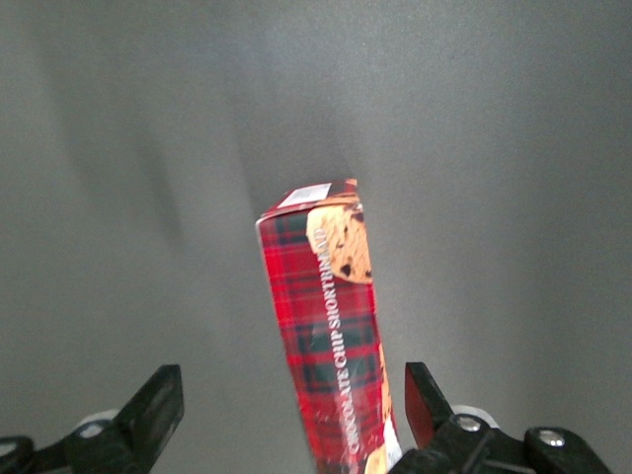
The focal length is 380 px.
gap fingertips the box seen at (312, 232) (centimeters) = 6.3
